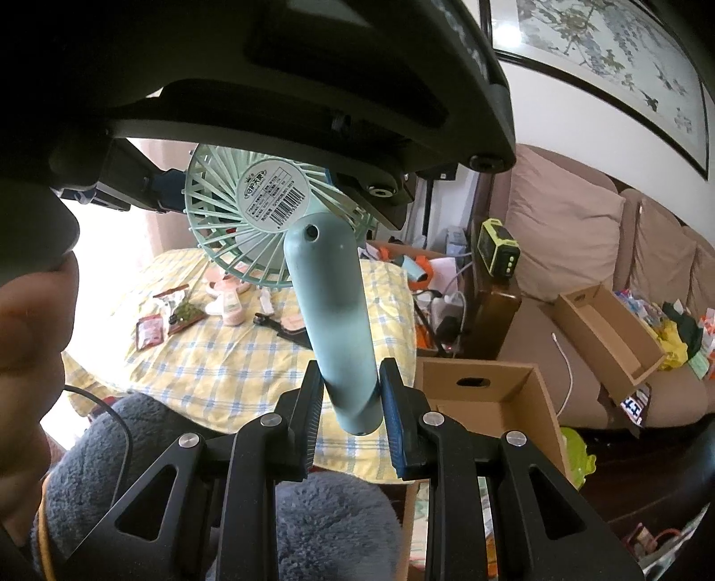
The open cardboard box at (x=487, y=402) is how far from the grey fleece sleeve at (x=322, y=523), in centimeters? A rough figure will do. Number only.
45
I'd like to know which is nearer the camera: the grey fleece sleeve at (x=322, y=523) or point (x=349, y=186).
point (x=349, y=186)
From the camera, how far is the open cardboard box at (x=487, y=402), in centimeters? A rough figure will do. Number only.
48
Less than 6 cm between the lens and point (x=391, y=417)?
Nope
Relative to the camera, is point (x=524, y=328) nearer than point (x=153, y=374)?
Nope
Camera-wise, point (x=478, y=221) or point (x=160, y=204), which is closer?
point (x=160, y=204)
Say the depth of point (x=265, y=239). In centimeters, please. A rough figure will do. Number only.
10
